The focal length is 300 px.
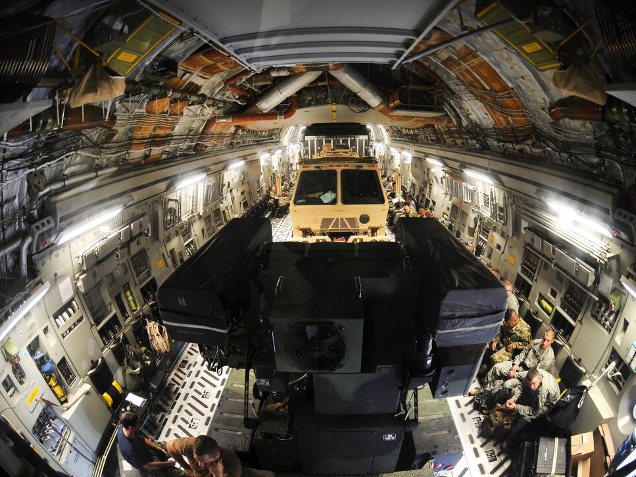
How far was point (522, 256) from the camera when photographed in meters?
6.76

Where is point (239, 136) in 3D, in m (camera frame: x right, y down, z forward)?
(-3.16, -4.12, 12.14)

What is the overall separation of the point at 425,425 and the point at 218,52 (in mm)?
6063

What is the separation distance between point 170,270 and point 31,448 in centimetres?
539

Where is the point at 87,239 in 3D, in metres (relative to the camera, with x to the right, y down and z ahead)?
(-4.05, 0.02, 5.43)

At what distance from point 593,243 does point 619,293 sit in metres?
0.81

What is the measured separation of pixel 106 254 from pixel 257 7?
17.6 ft

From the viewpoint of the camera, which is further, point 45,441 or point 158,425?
point 158,425

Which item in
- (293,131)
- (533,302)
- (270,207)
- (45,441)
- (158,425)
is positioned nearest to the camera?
(45,441)

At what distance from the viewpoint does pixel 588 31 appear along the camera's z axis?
7.94 feet

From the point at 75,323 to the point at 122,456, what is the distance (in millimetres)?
2215

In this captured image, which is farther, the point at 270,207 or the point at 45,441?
the point at 270,207

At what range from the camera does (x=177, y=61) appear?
4290 millimetres

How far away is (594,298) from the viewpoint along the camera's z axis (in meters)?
4.60

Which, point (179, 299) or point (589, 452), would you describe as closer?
point (179, 299)

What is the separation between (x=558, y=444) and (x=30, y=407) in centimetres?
709

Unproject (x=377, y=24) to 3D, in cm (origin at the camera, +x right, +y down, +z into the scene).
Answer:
(57, -204, 280)

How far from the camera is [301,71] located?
6457mm

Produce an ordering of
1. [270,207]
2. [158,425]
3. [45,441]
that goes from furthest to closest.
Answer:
[270,207] > [158,425] > [45,441]

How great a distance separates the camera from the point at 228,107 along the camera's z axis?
855cm

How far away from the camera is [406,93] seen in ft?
22.6

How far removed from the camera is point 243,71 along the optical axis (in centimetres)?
619

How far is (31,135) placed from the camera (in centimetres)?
341
